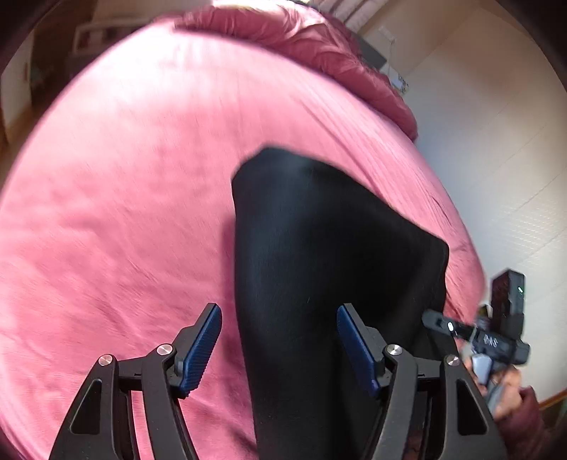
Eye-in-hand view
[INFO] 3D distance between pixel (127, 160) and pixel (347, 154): 40.9 centimetres
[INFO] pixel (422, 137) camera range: 153.4 centimetres
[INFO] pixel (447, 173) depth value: 137.0 centimetres
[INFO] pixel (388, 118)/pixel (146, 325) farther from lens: Pixel (388, 118)
